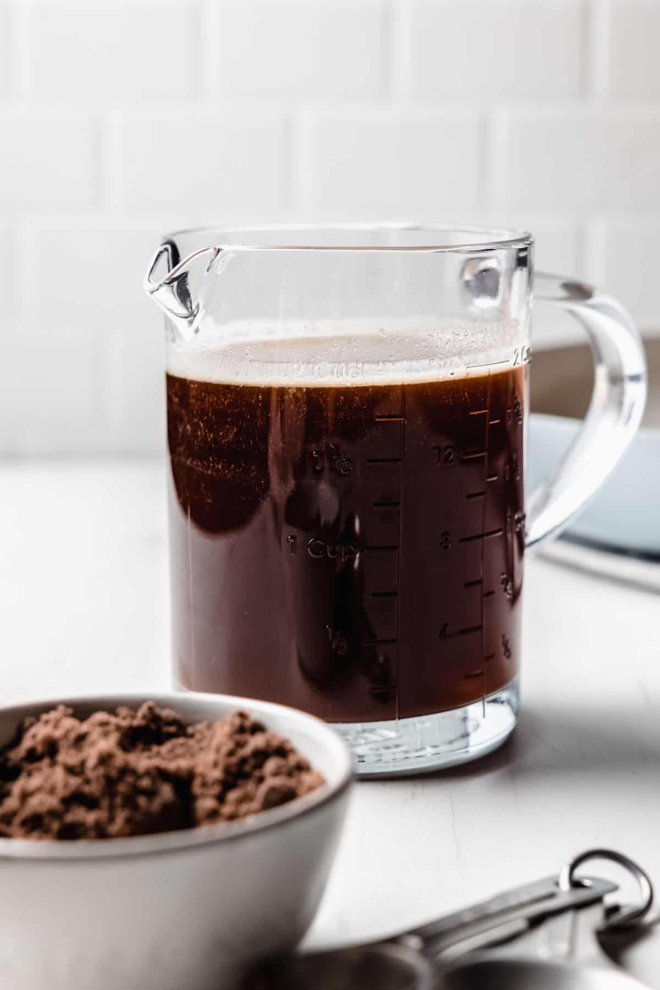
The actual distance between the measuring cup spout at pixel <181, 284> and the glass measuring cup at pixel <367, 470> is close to 6.6 centimetres.
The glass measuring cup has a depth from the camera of 45.9 centimetres.
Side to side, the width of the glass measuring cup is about 12.8 centimetres.
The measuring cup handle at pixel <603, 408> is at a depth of 54.6 centimetres.
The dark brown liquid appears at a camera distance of 46.1 centimetres.
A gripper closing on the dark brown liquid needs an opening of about 8.2 centimetres.
